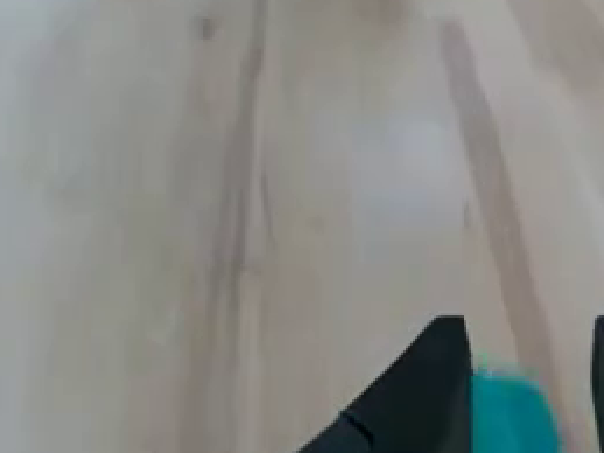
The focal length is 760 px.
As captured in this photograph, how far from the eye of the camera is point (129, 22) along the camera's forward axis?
16.94 inches

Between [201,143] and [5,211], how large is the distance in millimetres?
82

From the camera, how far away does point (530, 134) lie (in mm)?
327

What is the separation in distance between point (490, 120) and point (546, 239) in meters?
0.077

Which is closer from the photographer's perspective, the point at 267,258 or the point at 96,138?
the point at 267,258

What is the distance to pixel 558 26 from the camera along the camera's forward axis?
1.258 ft

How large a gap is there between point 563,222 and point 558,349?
61 millimetres

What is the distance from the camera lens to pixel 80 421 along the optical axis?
0.259 m

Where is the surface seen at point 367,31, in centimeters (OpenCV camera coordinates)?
(3.6, -10.3, 39.9)

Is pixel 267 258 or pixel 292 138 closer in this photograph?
pixel 267 258

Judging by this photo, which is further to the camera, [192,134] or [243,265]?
[192,134]

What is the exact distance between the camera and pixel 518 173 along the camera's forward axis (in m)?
0.310

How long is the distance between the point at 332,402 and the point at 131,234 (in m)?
0.115

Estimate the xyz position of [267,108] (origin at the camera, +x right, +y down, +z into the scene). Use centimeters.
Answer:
(-1.4, -5.5, 36.3)

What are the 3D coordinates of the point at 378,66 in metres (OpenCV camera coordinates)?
(0.040, -0.080, 0.377)

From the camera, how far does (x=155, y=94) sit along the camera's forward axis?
38.2cm

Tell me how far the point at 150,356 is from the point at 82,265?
55 mm

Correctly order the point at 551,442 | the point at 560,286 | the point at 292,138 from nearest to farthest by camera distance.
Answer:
the point at 551,442
the point at 560,286
the point at 292,138

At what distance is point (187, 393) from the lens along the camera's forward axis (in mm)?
260

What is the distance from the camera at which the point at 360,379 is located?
0.828 feet

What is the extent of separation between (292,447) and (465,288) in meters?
0.084

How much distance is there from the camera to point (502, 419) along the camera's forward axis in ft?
0.736

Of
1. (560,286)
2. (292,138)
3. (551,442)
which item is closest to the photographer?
(551,442)
